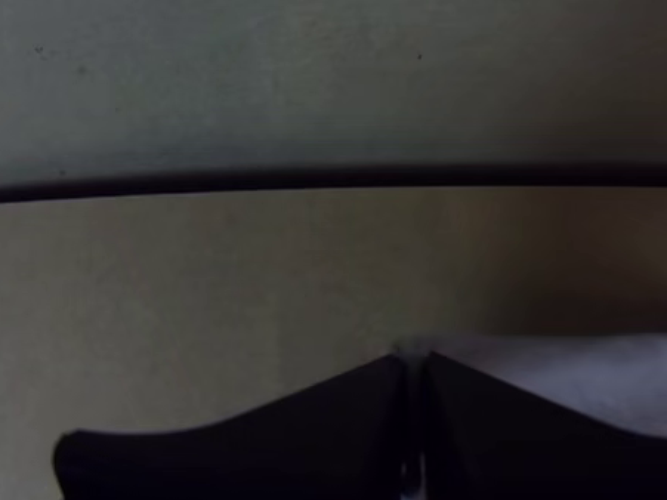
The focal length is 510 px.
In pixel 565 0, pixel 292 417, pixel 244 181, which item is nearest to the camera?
pixel 292 417

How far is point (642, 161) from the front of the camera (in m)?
0.197

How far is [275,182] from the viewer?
9.11 inches

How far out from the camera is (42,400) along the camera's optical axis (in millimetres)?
191

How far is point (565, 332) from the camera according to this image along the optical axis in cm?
17.4

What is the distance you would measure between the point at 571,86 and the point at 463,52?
44 millimetres

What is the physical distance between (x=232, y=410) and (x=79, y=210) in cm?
11.8

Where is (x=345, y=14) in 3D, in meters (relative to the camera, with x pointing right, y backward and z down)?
(0.002, -0.143, -0.071)

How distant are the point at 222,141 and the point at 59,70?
0.076 meters

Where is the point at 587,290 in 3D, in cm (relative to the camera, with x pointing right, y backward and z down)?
(9.6, -17.8, 1.6)

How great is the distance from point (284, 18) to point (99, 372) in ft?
0.501

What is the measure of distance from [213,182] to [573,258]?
16.2 centimetres

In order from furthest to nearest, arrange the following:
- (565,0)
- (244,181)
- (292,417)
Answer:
(244,181) → (565,0) → (292,417)

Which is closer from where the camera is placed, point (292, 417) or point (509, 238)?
point (292, 417)

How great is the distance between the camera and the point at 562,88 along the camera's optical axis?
164 mm

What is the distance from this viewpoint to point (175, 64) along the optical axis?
6.55 inches

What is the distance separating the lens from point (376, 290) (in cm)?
19.0

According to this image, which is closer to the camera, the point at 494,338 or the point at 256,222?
the point at 494,338

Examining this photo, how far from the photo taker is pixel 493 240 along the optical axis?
19.0 centimetres

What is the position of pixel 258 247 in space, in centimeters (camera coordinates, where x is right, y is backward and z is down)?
(-3.0, -20.2, -0.1)

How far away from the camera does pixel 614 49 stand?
14.2 cm

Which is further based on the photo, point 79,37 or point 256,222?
point 256,222

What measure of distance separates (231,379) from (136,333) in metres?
0.046
